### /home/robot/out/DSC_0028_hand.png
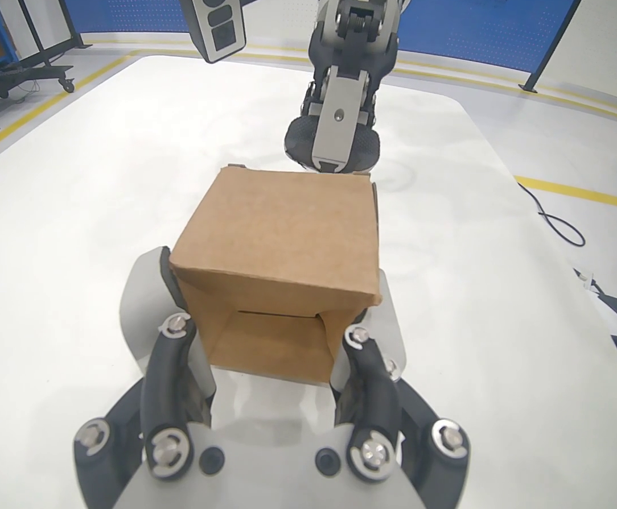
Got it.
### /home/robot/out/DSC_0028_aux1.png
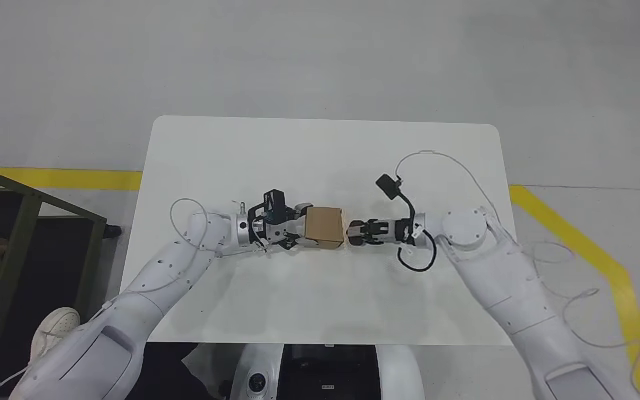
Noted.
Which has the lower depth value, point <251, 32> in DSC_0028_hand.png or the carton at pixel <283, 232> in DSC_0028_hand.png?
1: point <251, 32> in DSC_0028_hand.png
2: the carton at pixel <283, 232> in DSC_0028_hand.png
2
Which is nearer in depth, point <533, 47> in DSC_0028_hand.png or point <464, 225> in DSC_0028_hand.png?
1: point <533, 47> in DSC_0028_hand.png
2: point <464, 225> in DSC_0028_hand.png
2
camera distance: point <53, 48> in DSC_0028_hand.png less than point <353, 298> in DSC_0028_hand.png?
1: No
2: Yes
1
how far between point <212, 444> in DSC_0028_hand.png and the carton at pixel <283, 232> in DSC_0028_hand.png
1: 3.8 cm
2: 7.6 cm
2
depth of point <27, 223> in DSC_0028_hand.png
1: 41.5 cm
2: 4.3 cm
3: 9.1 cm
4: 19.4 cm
4
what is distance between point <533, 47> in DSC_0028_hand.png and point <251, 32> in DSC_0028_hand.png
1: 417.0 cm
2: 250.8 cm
2
